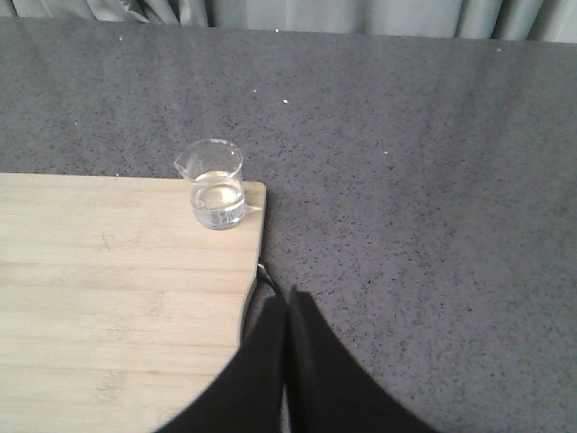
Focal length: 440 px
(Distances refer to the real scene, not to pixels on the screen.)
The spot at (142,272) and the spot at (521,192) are 13 inches apart.
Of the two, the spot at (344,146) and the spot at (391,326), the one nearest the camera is the spot at (391,326).
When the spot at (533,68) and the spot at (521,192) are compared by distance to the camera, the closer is the spot at (521,192).
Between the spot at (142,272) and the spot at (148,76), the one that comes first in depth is the spot at (142,272).
